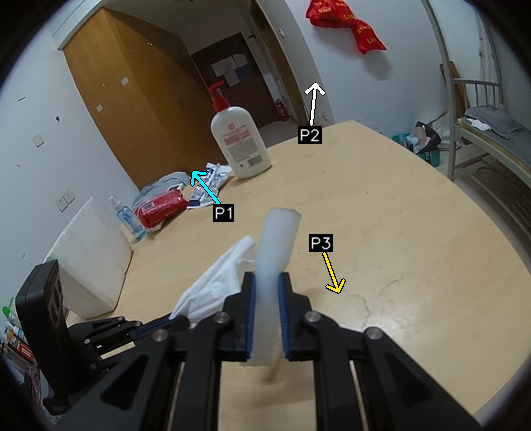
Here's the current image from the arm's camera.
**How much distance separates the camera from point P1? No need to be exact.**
68 in

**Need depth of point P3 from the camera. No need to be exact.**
7 in

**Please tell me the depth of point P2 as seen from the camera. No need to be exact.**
52 in

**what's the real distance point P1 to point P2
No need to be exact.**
52 in

